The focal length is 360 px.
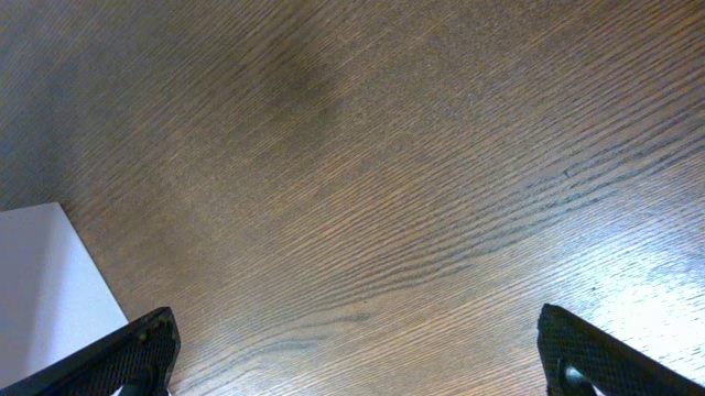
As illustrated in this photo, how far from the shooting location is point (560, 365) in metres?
0.085

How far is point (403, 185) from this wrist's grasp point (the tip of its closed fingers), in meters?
0.141

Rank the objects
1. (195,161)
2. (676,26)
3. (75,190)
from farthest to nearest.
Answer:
(75,190) → (195,161) → (676,26)

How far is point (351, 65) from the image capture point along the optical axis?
0.718ft

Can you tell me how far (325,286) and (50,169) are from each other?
244mm

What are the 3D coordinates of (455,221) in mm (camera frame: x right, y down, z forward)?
(66, 15, 221)

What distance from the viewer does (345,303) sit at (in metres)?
0.248

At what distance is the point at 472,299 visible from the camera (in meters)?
0.228

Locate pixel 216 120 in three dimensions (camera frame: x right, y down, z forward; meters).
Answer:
(-0.092, -0.053, 0.246)

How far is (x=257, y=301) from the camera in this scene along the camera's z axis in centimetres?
26.4

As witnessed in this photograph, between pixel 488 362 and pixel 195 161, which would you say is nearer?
pixel 488 362

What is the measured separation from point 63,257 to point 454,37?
32.1 centimetres

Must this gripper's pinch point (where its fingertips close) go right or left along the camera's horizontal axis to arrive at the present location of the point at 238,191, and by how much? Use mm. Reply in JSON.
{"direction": "left", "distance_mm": 78}

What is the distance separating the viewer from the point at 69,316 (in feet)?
0.854

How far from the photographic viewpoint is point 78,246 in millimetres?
289

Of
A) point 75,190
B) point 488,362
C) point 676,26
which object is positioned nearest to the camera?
point 676,26

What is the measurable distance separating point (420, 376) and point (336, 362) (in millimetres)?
60

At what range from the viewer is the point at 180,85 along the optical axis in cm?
24.8

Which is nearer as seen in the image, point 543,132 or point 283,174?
point 543,132

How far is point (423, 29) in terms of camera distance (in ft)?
0.676

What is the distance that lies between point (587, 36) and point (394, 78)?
0.104m

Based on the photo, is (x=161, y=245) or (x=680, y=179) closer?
(x=680, y=179)

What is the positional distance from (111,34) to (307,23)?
0.148 metres

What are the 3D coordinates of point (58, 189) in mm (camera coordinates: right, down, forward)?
(-237, -6, 288)

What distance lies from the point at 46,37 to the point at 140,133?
0.337ft

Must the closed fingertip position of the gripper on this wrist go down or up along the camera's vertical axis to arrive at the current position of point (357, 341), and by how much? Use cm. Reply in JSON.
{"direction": "down", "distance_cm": 6.7}

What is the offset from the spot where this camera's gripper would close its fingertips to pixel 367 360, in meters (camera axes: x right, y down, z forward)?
(0.013, 0.081, 0.158)
